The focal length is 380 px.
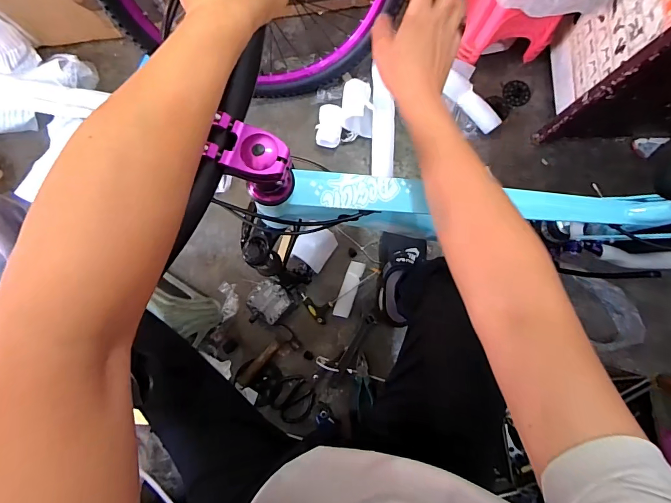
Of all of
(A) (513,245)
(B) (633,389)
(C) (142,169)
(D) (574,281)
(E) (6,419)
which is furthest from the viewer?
(D) (574,281)

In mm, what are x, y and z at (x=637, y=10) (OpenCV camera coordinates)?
(602, -480, 758)

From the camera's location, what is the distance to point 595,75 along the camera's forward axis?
87.9 cm

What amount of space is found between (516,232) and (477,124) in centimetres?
79.3

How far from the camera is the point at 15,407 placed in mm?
171

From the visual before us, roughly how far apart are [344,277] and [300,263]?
12.3cm

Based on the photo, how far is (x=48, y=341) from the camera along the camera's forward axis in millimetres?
181

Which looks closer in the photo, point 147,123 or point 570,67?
point 147,123

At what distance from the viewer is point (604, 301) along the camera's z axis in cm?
103.7

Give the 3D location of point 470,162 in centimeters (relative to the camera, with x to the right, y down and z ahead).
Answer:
(13.3, -8.7, 37.4)

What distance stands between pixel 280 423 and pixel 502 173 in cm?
89.7

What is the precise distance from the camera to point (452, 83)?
3.276 feet

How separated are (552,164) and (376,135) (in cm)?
51.3

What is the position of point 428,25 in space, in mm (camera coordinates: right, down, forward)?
(103, -252, 423)

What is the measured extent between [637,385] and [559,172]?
57.0cm

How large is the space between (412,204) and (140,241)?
321 mm

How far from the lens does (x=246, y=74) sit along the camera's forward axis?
33.1 centimetres

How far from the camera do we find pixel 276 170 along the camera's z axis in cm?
32.4

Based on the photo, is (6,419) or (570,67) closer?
(6,419)

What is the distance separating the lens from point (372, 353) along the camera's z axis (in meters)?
0.974

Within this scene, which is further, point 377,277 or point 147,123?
point 377,277

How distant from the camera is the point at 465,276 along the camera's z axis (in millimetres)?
371

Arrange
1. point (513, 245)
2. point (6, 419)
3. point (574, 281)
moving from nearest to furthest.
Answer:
point (6, 419) < point (513, 245) < point (574, 281)
